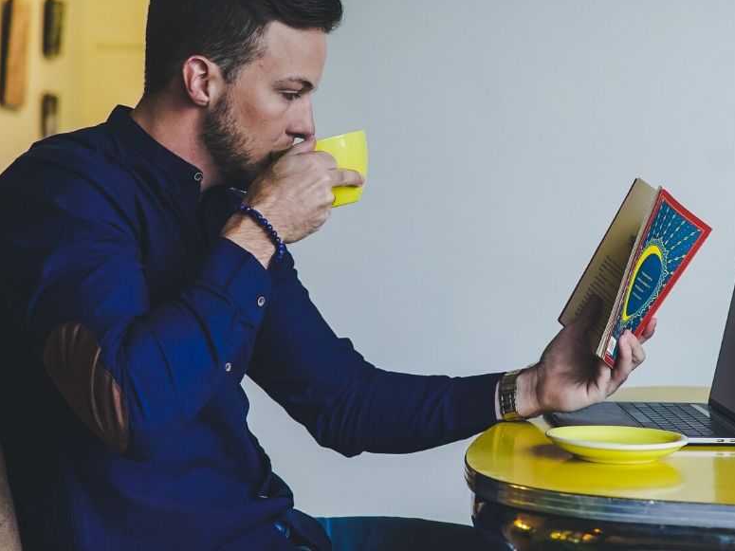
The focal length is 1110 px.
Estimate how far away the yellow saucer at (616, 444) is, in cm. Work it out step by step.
Opposite edges: (547, 437), (687, 438)
Actual size ≈ 16.2 cm
Apparent size = √((687 - 547)² + (438 - 437)²) = 140 px
Distance from the camera = focal length · actual size / apparent size = 1110 · 16.2 / 140 = 128.4 cm
